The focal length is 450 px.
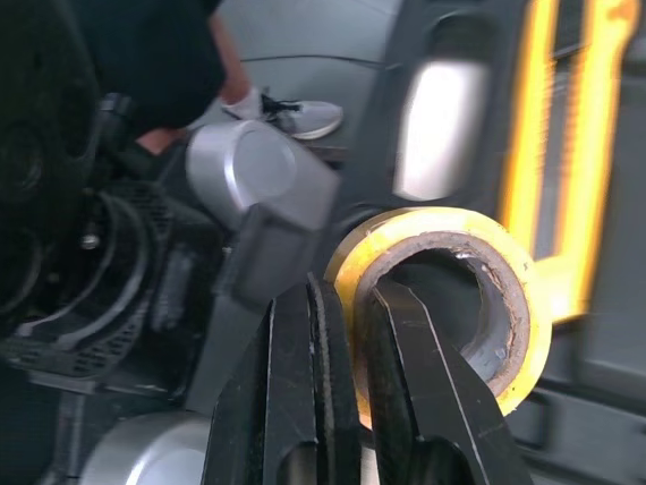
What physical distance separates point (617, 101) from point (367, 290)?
127 mm

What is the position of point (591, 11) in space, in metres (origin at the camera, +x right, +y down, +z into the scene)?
(0.099, -0.085, 0.166)

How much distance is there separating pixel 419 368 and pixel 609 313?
0.289ft

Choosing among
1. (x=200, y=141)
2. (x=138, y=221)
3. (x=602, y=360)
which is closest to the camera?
(x=602, y=360)

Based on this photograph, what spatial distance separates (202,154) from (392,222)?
26.9cm

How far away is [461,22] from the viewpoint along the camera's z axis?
172 millimetres

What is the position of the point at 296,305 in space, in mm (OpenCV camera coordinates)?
(-5, 11, 80)

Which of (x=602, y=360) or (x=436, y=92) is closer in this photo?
(x=602, y=360)

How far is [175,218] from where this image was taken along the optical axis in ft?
0.898

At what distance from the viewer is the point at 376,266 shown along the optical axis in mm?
93

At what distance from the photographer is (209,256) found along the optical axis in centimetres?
29.4

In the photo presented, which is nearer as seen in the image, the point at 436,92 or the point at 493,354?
the point at 493,354

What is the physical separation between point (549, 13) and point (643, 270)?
0.105 m

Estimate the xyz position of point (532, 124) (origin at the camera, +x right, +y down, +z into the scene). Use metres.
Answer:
(0.072, -0.041, 0.155)

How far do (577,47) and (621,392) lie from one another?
120 mm

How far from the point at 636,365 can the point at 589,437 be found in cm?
2.3

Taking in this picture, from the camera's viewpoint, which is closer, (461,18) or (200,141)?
(461,18)

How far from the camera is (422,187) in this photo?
0.156 metres

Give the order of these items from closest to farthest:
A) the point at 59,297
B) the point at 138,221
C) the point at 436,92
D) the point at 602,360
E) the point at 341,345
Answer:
the point at 341,345
the point at 602,360
the point at 436,92
the point at 59,297
the point at 138,221

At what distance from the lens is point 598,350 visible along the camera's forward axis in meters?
0.123

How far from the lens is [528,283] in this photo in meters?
0.099

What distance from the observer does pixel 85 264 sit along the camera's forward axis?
0.701 ft

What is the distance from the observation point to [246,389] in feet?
0.216
